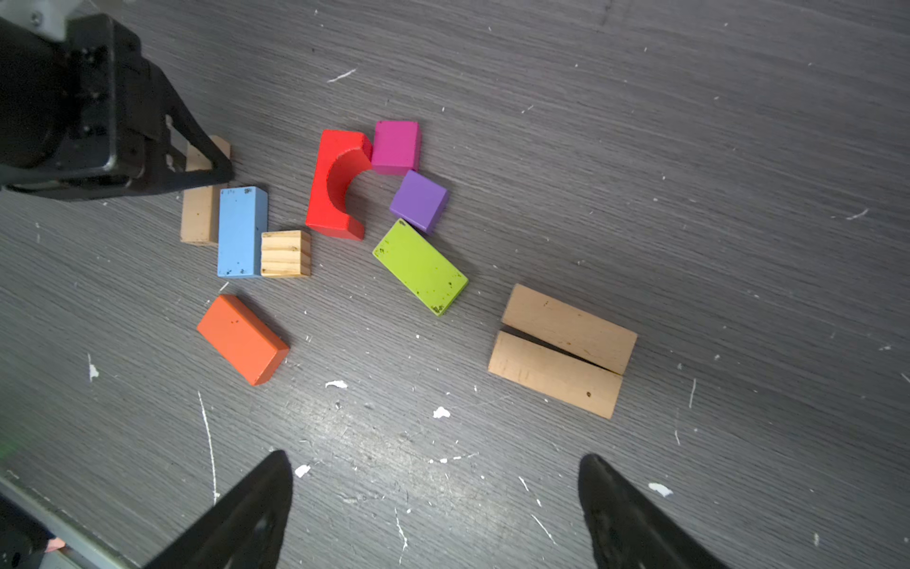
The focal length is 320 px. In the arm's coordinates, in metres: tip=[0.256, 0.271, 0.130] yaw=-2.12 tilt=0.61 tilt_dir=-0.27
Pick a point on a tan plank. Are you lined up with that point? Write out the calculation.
Tan plank: pixel (602, 342)
Going straight down, the gripper lands at: (468, 389)
Gap right in the image ~ 0.081 m
Gap up in the image ~ 0.029 m
Image right, in the arm's axes = (cos(yaw), sin(yaw)) = (cos(-2.12), sin(-2.12)) = (-0.522, -0.853)
Image up, in the arm's axes = (-sin(yaw), cos(yaw)) = (0.853, -0.522)
Move = gap right * image right + gap up * image up = 0.081 * (-0.522, -0.853) + 0.029 * (0.853, -0.522) = (-0.018, -0.084) m
New position = tip + move = (0.256, 0.271) + (-0.018, -0.084) = (0.238, 0.187) m
Distance to move = sqrt((-0.018)**2 + (-0.084)**2) = 0.086 m
Lined up (within 0.02 m)? 0.086 >= 0.02, so no
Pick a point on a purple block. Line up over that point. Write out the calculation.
Purple block: pixel (422, 198)
Going straight down, the gripper lands at: (468, 389)
Gap right in the image ~ -0.026 m
Gap up in the image ~ 0.117 m
Image right, in the arm's axes = (cos(yaw), sin(yaw)) = (cos(-2.12), sin(-2.12)) = (-0.522, -0.853)
Image up, in the arm's axes = (-sin(yaw), cos(yaw)) = (0.853, -0.522)
Move = gap right * image right + gap up * image up = -0.026 * (-0.522, -0.853) + 0.117 * (0.853, -0.522) = (0.113, -0.039) m
New position = tip + move = (0.256, 0.271) + (0.113, -0.039) = (0.369, 0.232) m
Distance to move = sqrt(0.113**2 + (-0.039)**2) = 0.120 m
Lined up before moving (within 0.02 m)? 0.120 >= 0.02, so no
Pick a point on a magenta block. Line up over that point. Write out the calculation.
Magenta block: pixel (396, 141)
Going straight down, the gripper lands at: (468, 389)
Gap right in the image ~ -0.043 m
Gap up in the image ~ 0.155 m
Image right, in the arm's axes = (cos(yaw), sin(yaw)) = (cos(-2.12), sin(-2.12)) = (-0.522, -0.853)
Image up, in the arm's axes = (-sin(yaw), cos(yaw)) = (0.853, -0.522)
Move = gap right * image right + gap up * image up = -0.043 * (-0.522, -0.853) + 0.155 * (0.853, -0.522) = (0.155, -0.044) m
New position = tip + move = (0.256, 0.271) + (0.155, -0.044) = (0.411, 0.227) m
Distance to move = sqrt(0.155**2 + (-0.044)**2) = 0.161 m
Lined up before moving (within 0.02 m)? 0.161 >= 0.02, so no
